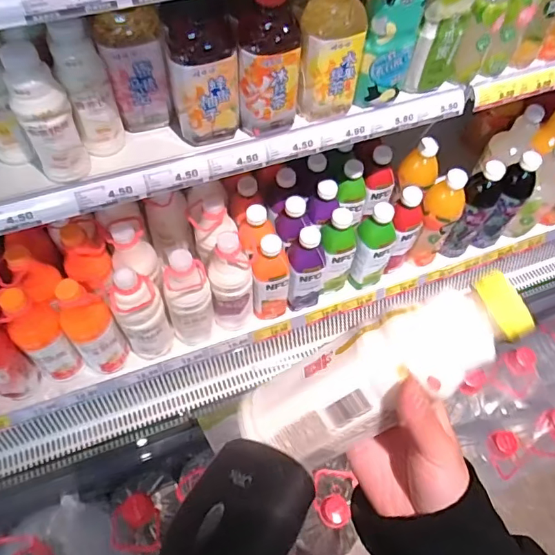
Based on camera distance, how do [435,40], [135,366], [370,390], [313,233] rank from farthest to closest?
[135,366] → [313,233] → [435,40] → [370,390]

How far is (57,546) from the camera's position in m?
1.000

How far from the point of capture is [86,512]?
102.2 cm

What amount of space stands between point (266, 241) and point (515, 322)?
0.672 m

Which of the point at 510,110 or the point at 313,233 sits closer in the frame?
the point at 313,233

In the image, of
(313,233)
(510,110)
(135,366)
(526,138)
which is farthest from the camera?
(510,110)

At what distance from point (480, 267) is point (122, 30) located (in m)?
0.996

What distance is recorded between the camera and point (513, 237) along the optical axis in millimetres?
1269

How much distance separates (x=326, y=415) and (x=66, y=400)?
35.59 inches

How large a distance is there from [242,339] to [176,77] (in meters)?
0.616

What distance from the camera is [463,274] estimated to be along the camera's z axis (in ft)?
4.117

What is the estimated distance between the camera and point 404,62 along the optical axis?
0.771 metres

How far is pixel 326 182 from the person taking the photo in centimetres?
103.4

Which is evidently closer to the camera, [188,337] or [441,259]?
[188,337]

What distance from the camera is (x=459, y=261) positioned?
1253mm

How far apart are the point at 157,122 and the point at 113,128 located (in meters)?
0.077

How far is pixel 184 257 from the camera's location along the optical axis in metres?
0.895

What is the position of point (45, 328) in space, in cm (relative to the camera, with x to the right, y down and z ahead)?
(-42.9, 9.4, 91.2)

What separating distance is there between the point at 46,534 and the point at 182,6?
101.9 cm

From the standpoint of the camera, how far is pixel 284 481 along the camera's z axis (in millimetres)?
258

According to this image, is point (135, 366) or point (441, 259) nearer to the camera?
point (135, 366)

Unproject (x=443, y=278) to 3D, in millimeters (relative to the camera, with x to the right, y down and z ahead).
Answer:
(414, 2, 1237)

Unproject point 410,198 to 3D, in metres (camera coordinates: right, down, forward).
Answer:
(0.277, -0.165, 1.033)
